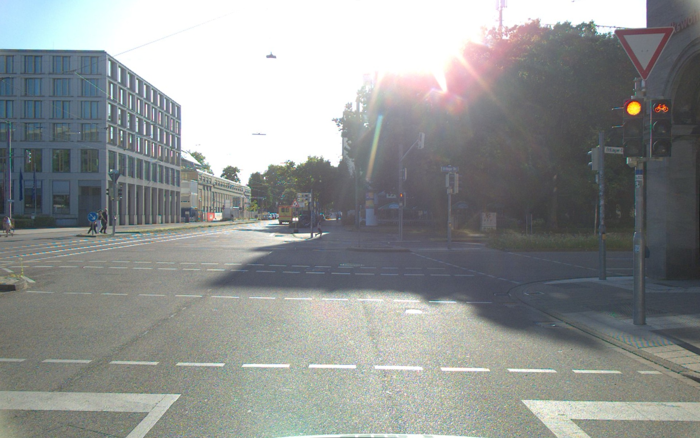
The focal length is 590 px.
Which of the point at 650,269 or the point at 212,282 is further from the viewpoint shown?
the point at 650,269

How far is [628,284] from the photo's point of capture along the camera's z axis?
12.8 metres

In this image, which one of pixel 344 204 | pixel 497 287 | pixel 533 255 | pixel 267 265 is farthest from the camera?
pixel 344 204

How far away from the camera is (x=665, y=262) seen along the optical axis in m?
13.8

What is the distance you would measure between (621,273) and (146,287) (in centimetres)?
1268

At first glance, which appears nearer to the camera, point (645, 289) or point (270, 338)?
point (270, 338)

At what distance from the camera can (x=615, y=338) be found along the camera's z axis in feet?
26.0

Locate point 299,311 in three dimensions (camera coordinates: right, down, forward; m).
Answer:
(-0.94, 1.52, 9.80)

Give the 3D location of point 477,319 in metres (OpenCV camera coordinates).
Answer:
(1.94, 1.58, 9.39)

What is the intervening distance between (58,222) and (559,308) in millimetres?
76749

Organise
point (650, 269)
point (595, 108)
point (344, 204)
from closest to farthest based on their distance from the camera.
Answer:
point (650, 269), point (595, 108), point (344, 204)

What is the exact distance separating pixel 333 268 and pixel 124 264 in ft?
20.7

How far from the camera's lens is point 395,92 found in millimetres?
48130

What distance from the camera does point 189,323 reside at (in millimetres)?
8593

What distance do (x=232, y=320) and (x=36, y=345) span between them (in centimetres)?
274

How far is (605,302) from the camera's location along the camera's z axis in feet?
35.5

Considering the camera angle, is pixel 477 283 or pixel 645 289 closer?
pixel 645 289

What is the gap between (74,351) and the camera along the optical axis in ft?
21.9

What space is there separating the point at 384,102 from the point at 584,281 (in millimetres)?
36223

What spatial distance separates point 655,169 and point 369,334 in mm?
9807

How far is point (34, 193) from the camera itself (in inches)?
2929

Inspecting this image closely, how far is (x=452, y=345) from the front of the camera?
24.6 feet

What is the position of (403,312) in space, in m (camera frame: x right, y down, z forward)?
(0.80, 1.56, 9.92)
